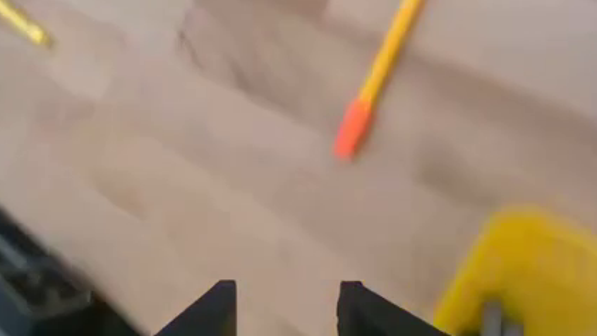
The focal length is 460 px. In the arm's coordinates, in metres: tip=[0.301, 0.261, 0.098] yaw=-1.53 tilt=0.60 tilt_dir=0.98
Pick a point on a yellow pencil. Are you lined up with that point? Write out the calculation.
Yellow pencil: pixel (354, 126)
Going straight down, the gripper lands at: (390, 257)
Offset right in the image ≈ -0.016 m
Offset up in the image ≈ 0.060 m
Image right, in the arm's axes = (cos(yaw), sin(yaw)) = (cos(-1.53), sin(-1.53)) = (0.041, -0.999)
Image up, in the arm's axes = (-sin(yaw), cos(yaw)) = (0.999, 0.041)
Move = offset right * image right + offset up * image up = -0.016 * (0.041, -0.999) + 0.060 * (0.999, 0.041) = (0.059, 0.018) m
Goal = tip + move = (0.301, 0.261) + (0.059, 0.018) = (0.360, 0.279) m
Length of the move = sqrt(0.059^2 + 0.018^2) = 0.062 m
Lined up (within 0.02 m)? 0.062 >= 0.02, so no
